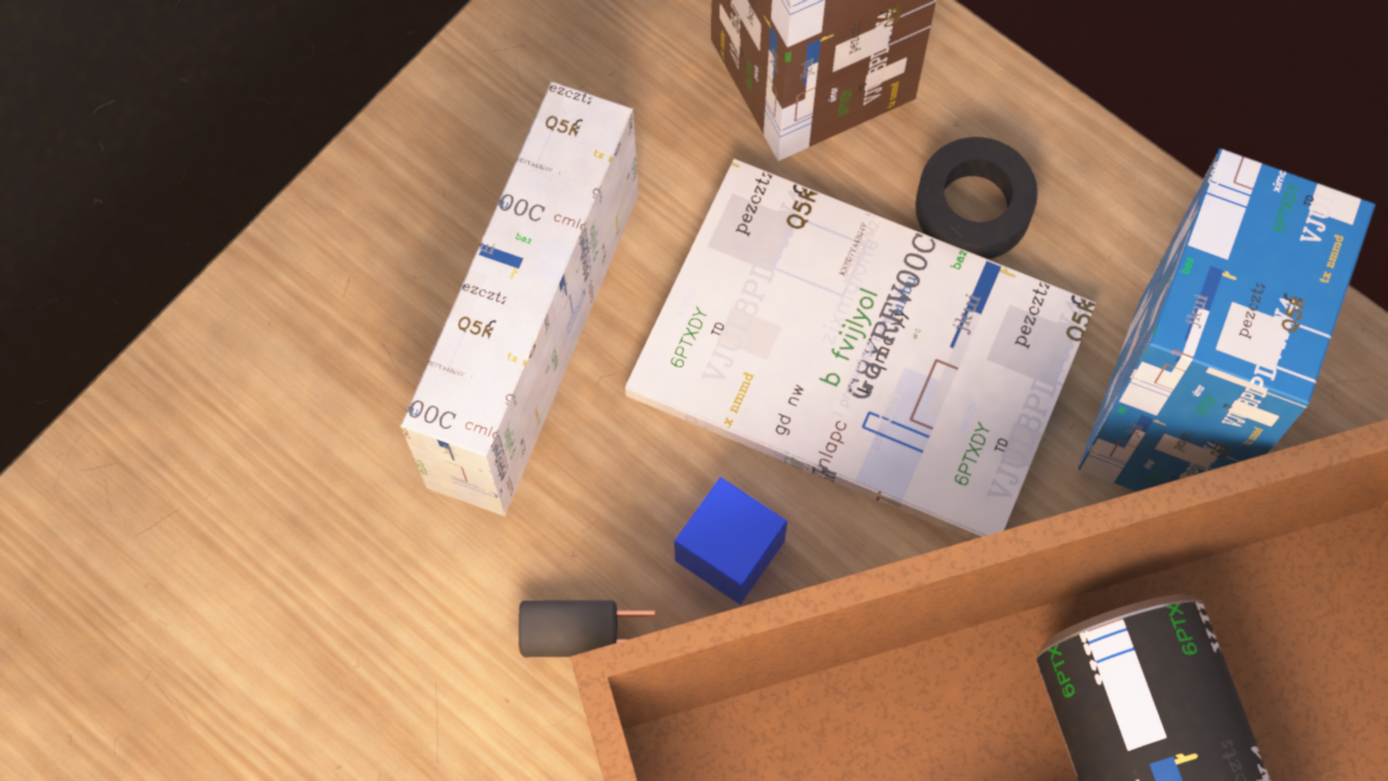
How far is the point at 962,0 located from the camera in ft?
5.726

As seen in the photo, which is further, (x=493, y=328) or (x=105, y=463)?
(x=105, y=463)

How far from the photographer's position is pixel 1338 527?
37.85 inches

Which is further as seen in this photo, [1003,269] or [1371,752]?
[1003,269]

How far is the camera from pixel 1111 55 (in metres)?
1.650

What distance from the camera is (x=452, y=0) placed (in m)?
1.344

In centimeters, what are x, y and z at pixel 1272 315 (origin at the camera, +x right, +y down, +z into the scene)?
(22.2, -2.9, 82.2)

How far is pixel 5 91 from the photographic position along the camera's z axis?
1.014 meters

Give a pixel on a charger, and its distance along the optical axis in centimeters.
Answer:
(569, 626), 92.5 centimeters

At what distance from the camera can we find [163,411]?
3.228 ft

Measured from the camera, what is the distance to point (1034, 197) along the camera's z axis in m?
0.997

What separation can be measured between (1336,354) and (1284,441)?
51 millimetres

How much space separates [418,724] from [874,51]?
361mm

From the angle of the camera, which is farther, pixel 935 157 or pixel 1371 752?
pixel 935 157

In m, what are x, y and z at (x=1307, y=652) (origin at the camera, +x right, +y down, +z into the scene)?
(0.270, 0.115, 0.943)

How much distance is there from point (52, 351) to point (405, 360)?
1.058ft

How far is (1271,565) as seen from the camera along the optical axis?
956mm

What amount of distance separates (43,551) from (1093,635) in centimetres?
46.4
